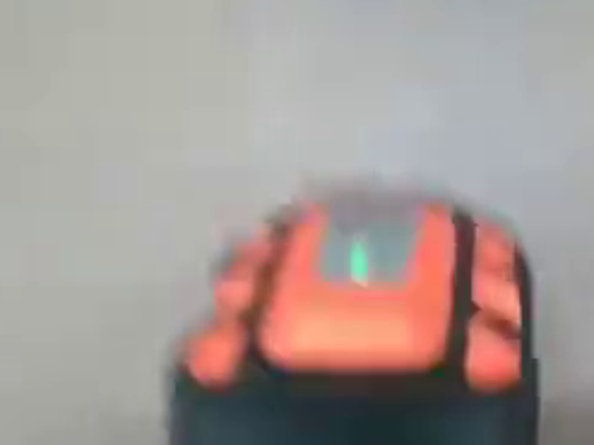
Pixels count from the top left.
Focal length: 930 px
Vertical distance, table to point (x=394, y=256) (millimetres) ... 65
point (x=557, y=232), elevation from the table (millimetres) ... 0
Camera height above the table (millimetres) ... 243
